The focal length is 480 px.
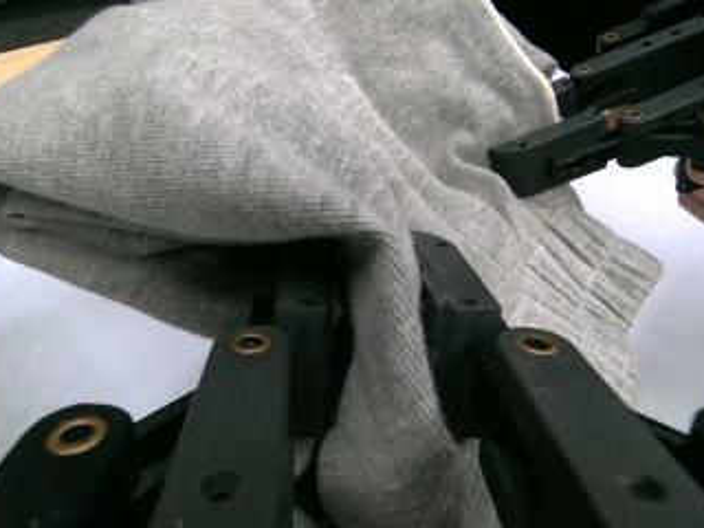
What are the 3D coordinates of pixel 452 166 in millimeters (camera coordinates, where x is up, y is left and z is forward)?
(35, -35, 172)

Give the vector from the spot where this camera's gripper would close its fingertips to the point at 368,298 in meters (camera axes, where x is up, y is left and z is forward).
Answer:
(0.001, 0.002, -0.028)

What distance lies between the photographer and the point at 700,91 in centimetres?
16.1

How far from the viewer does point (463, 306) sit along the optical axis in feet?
0.272

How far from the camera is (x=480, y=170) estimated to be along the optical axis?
0.576 feet

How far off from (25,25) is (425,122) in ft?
6.126

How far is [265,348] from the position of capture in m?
0.072

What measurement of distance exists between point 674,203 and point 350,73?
390 mm

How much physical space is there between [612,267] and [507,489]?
146mm

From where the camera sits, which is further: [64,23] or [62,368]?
[64,23]

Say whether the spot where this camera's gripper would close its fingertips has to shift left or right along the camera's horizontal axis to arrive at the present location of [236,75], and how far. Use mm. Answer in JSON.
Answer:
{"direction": "left", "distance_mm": 27}

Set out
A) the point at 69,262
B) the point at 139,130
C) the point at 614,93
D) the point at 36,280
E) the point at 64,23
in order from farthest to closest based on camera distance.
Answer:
the point at 64,23
the point at 36,280
the point at 614,93
the point at 69,262
the point at 139,130

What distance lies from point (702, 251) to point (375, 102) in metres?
0.361

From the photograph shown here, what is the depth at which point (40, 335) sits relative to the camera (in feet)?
0.748

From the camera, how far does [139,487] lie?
6.3 cm

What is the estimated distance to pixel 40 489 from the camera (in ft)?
0.166

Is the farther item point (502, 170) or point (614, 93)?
point (614, 93)

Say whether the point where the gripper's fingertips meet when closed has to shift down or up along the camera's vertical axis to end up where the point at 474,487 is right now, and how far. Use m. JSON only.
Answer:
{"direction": "down", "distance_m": 0.033}

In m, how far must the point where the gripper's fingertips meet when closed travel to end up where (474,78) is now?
0.104

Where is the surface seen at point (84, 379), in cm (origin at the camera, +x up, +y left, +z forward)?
(-5.5, 12.7, 22.0)

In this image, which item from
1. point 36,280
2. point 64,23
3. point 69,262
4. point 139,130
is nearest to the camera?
point 139,130

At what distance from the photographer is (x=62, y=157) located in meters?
0.080

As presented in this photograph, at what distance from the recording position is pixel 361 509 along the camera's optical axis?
0.083 metres

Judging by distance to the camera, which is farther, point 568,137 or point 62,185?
point 568,137

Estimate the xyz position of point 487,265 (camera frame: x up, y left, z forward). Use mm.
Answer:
(0, -46, 164)

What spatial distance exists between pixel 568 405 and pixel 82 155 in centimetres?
8.5

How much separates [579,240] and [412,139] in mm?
80
